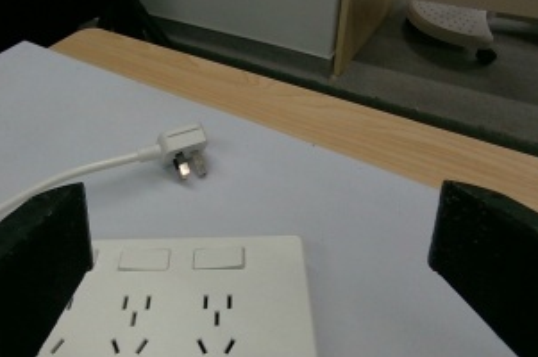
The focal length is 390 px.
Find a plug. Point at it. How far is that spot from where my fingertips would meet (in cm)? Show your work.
Where the fingertips would meet: pixel (257, 195), depth ~ 11.2 cm
Plug: pixel (181, 141), depth ~ 28.8 cm
Ahead = object depth - fingertip depth = 28.8 - 11.2 = 17.6 cm
Right of the fingertips ~ -4.2 cm
Down from the fingertips ~ -2.9 cm
Distance = sqrt(ahead**2 + right**2 + down**2) = sqrt(17.6**2 + (-4.2)**2 + (-2.9)**2) = 18.3 cm
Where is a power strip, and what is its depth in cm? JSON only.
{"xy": [188, 311], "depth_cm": 20.4}
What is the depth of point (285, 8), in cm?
138.2
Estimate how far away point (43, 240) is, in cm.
7.5
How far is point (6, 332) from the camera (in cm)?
6.3
